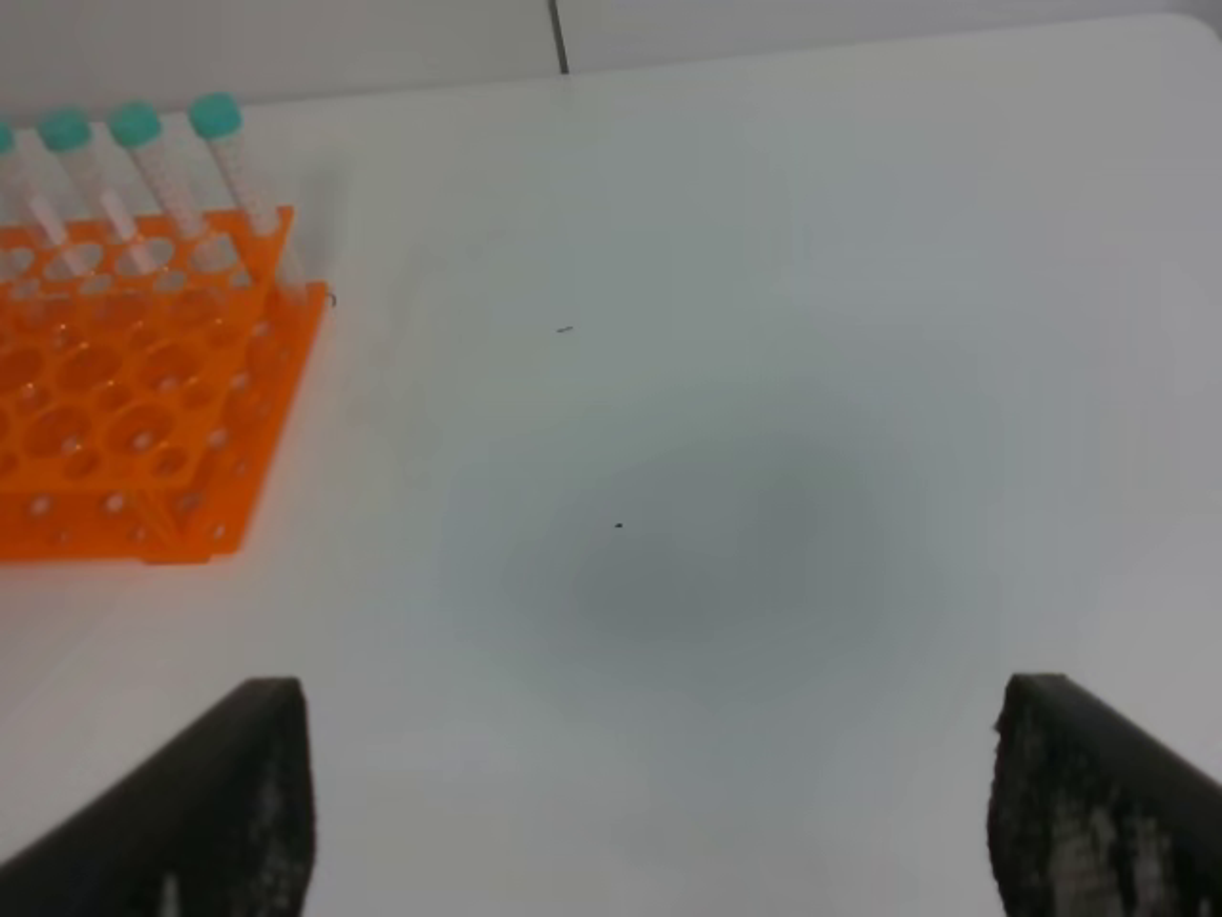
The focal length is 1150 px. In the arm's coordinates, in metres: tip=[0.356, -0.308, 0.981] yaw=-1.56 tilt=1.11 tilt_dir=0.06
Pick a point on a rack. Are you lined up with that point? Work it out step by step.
Rack: at (115, 423)
Where the gripper would land if lowered straight down: below the picture
Gap right in the picture: about -0.223 m
Gap up in the picture: about 0.263 m
Picture right, in the arm's axes = (cos(yaw), sin(yaw)) = (cos(-1.56), sin(-1.56)) = (0.011, -1.000)
Picture up, in the arm's axes = (-sin(yaw), cos(yaw)) = (1.000, 0.011)
Move = gap right * picture right + gap up * picture up = -0.223 * (0.011, -1.000) + 0.263 * (1.000, 0.011) = (0.261, 0.226) m
Target = tip + move = (0.356, -0.308) + (0.261, 0.226) = (0.617, -0.082) m
Length of the move = sqrt(0.261^2 + 0.226^2) = 0.345 m
Lined up (within 0.02 m)? 0.345 >= 0.02, so no
